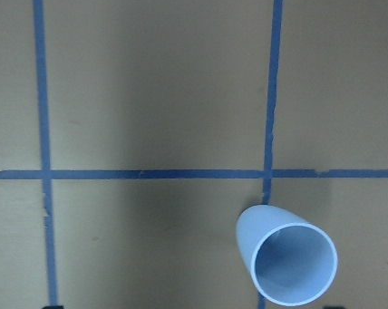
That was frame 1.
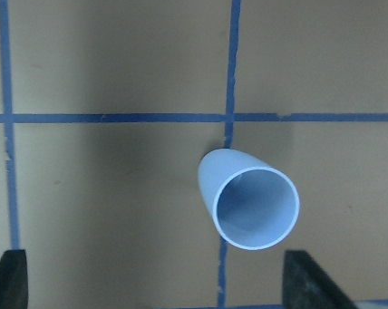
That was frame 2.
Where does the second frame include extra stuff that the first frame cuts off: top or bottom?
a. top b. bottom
b
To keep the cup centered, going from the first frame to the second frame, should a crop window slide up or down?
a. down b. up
b
